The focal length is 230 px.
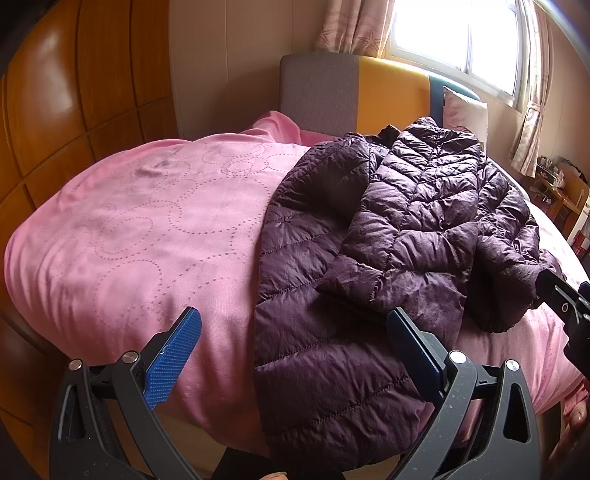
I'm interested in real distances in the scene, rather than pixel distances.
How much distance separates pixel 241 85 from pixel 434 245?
148.1 cm

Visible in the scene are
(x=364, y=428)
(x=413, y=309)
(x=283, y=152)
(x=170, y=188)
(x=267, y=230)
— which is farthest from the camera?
(x=283, y=152)

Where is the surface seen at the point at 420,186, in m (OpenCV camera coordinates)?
(0.167, -0.081, 0.264)

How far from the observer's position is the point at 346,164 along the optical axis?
1.066ft

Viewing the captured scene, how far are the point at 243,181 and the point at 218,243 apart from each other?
0.506ft

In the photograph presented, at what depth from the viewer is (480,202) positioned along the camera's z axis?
0.799 feet

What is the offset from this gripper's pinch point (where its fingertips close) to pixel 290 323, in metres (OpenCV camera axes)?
(-0.005, 0.034, 0.066)

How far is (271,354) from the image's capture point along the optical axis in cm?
17.4

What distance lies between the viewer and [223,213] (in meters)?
0.320

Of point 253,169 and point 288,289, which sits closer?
point 288,289

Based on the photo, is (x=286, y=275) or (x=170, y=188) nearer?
(x=286, y=275)

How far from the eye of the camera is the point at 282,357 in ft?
0.563

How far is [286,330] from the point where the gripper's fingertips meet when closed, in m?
0.073

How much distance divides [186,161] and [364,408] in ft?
1.870

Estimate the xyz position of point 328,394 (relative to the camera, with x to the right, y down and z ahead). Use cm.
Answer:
(2.5, 11.2, 14.4)

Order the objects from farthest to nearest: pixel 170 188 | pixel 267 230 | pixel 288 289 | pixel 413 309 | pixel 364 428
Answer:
pixel 170 188, pixel 267 230, pixel 288 289, pixel 413 309, pixel 364 428

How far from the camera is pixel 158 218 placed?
31.8 centimetres

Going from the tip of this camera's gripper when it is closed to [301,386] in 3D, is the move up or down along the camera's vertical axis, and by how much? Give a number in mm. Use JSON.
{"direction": "down", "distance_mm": 72}

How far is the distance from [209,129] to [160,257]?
1.473 meters

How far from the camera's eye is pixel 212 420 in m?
0.141

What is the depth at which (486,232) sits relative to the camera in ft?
0.633

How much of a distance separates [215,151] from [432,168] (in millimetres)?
479

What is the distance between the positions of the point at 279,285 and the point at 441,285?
0.162 metres

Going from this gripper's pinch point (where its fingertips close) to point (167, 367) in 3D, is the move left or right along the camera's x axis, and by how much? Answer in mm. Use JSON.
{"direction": "left", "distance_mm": 53}

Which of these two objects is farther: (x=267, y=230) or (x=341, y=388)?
(x=267, y=230)

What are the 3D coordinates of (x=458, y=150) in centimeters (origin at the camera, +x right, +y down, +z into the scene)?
(29.7, -17.5, 30.9)

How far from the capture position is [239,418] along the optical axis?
145 millimetres
